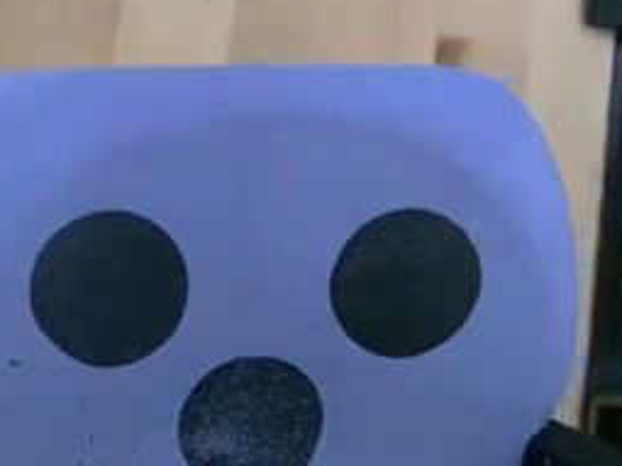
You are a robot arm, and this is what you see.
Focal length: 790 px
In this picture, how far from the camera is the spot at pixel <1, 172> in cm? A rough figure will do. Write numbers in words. eight centimetres
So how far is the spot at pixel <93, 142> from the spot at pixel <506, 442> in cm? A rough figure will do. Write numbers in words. six centimetres
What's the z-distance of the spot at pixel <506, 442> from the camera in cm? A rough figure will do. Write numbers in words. ten centimetres
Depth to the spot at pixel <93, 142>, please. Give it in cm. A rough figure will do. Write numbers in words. eight centimetres
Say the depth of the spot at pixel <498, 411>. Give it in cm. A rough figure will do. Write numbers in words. ten centimetres
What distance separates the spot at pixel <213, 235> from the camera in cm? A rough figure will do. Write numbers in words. nine centimetres
